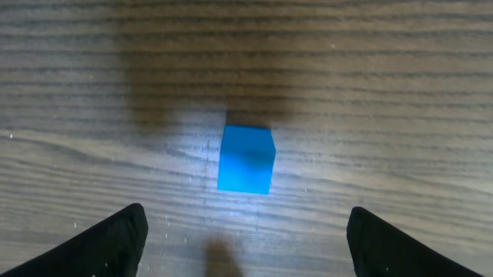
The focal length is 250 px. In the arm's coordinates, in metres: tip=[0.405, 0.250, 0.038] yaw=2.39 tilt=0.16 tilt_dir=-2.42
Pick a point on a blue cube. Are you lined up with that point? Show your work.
Blue cube: pixel (247, 157)
Where the gripper would land: (245, 184)
Error right in the image ≈ 0.000 m
Error up in the image ≈ 0.014 m
Image right, in the arm's axes = (cos(yaw), sin(yaw)) = (cos(2.39), sin(2.39)) = (-0.731, 0.683)
Image up, in the arm's axes = (-sin(yaw), cos(yaw)) = (-0.683, -0.731)
Move = error right * image right + error up * image up = 0.000 * (-0.731, 0.683) + 0.014 * (-0.683, -0.731) = (-0.010, -0.010) m
New position = tip + move = (0.405, 0.250) + (-0.010, -0.010) = (0.395, 0.240) m
Distance to move = sqrt((-0.010)^2 + (-0.010)^2) = 0.014 m
Lined up (within 0.02 m)? 0.014 < 0.02, so yes
